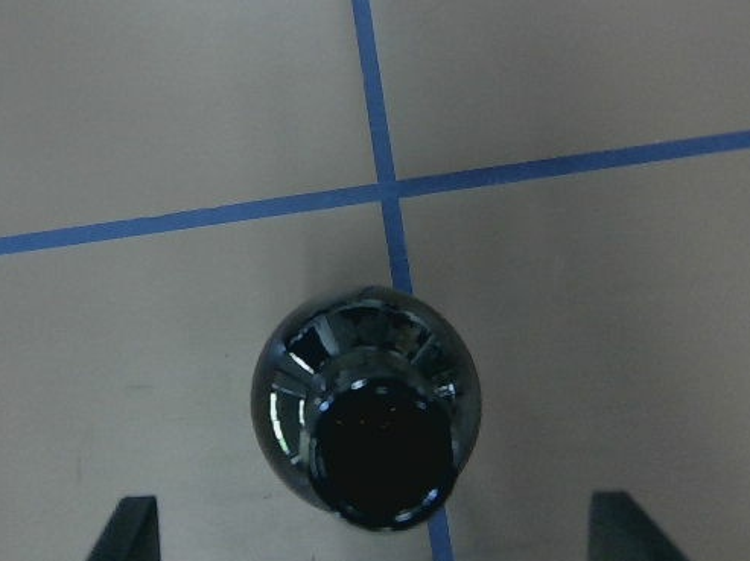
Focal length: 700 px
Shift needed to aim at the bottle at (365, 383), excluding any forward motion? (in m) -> 0.003 metres to the left and 0.039 metres up
